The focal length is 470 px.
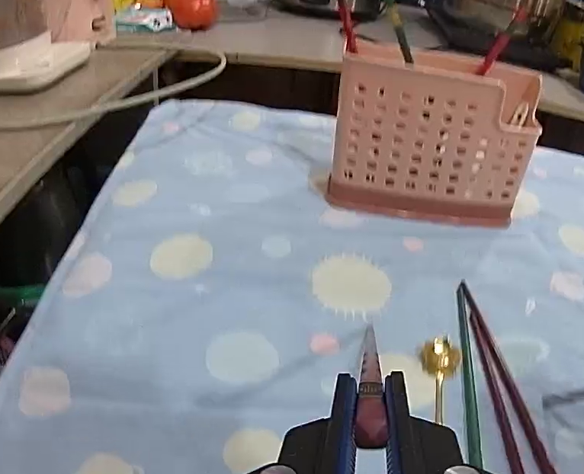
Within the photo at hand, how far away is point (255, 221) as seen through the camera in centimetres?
41.7

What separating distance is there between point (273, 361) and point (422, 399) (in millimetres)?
99

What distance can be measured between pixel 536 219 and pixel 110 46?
0.636 m

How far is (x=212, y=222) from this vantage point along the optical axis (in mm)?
412

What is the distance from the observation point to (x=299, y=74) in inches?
31.21

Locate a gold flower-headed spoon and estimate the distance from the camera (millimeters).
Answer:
(441, 360), 290 millimeters

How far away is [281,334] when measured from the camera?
1.037ft

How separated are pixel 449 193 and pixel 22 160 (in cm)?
39.7

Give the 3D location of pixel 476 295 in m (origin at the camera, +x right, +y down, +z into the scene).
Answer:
(0.145, 0.046, 0.350)

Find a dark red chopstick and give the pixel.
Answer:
[370, 373]

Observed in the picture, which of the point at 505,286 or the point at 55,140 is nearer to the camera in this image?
the point at 505,286

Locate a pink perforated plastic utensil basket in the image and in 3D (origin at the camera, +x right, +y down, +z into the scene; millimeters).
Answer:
(434, 136), at (120, -87, 383)

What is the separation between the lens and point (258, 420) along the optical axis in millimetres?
262

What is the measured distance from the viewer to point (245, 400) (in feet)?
0.897

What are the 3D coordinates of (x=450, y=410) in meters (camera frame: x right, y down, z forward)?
(0.097, 0.109, 0.268)

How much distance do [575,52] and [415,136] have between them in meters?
0.821

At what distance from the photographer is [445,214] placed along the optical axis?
43.0 cm

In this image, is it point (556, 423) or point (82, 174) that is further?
point (82, 174)

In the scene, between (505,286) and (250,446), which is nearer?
(250,446)

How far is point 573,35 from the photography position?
2.930 feet
